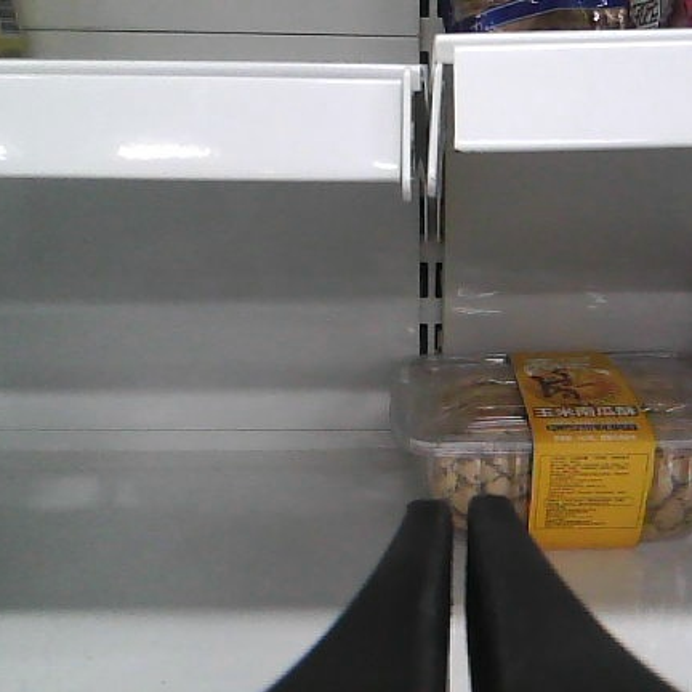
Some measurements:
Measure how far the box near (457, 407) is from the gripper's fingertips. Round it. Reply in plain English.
Straight-line range from the fingertips to the box near (457, 407): 39 cm.
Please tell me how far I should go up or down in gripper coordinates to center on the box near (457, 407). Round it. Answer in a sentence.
The gripper's vertical error to the box near (457, 407), expressed in its own frame, is 14 cm down.
